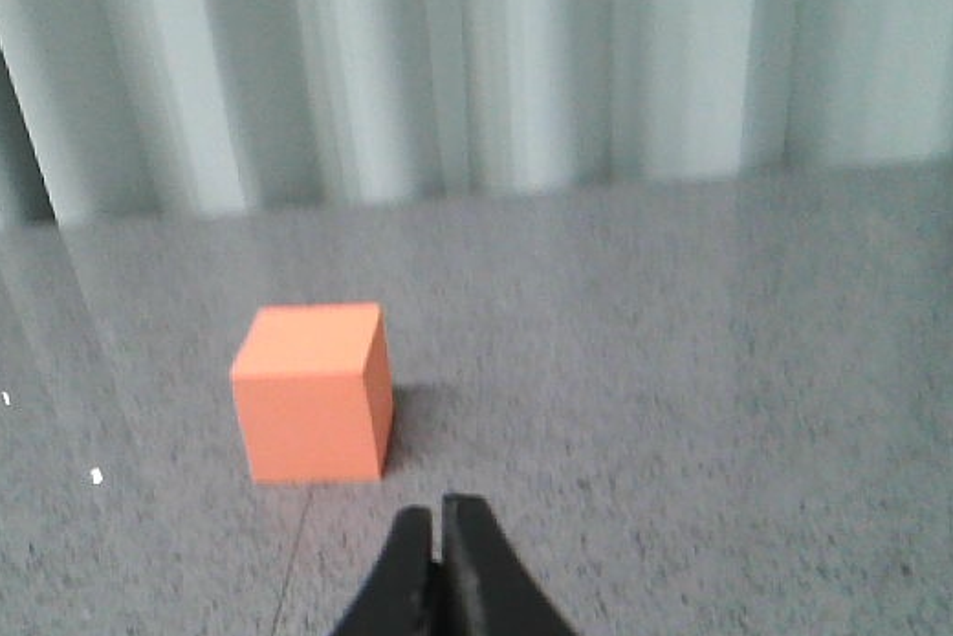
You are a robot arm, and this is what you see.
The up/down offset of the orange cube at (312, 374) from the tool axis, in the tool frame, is 89 millimetres down.
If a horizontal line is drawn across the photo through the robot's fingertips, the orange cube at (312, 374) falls above it.
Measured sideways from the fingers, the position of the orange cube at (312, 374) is 55 millimetres left.
